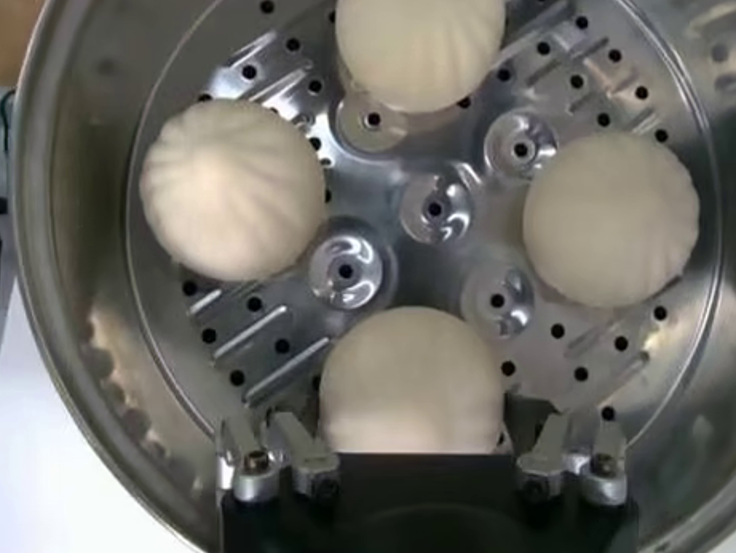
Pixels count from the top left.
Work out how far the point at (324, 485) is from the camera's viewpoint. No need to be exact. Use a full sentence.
In camera coordinates, the point at (324, 485) has a depth of 15cm.
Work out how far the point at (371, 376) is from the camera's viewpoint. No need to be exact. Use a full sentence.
In camera coordinates, the point at (371, 376) has a depth of 23cm.
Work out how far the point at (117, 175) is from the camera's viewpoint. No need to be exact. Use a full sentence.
In camera coordinates, the point at (117, 175) has a depth of 23cm.
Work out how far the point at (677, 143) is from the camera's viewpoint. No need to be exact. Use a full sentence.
In camera coordinates, the point at (677, 143) has a depth of 24cm.
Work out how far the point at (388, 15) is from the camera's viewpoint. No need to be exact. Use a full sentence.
In camera coordinates, the point at (388, 15) has a depth of 21cm.
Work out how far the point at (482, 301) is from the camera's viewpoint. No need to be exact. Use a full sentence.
In camera coordinates, the point at (482, 301) has a depth of 24cm.
